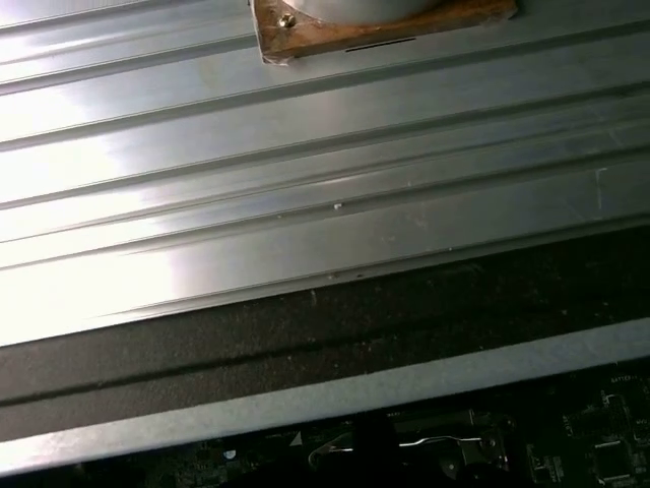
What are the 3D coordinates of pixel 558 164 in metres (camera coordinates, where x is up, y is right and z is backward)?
(0.051, 0.140, -0.239)

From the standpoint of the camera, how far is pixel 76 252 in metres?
0.241

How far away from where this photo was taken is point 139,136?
0.814 feet

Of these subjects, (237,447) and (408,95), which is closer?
(237,447)

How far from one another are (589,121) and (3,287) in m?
0.371

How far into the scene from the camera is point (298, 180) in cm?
24.3

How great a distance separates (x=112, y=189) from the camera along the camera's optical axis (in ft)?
0.802

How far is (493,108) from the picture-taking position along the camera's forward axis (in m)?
0.244

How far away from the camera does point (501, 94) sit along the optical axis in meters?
0.245

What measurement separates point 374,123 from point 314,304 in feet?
0.684

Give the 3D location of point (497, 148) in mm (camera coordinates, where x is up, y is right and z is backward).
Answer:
(61, 104, -241)

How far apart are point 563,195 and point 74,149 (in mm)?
300

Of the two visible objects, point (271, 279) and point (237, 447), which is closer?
point (237, 447)

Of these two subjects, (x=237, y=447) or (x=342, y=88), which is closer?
(x=237, y=447)

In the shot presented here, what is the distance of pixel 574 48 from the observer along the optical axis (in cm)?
24.8

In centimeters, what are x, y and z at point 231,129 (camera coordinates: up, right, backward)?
(7.4, -5.8, -24.7)

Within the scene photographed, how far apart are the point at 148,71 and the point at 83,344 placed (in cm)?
24.6

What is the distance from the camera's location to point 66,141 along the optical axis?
0.249 m

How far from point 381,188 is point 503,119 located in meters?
0.086

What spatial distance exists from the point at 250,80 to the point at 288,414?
0.236 meters

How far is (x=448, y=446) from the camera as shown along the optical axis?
18.8 centimetres
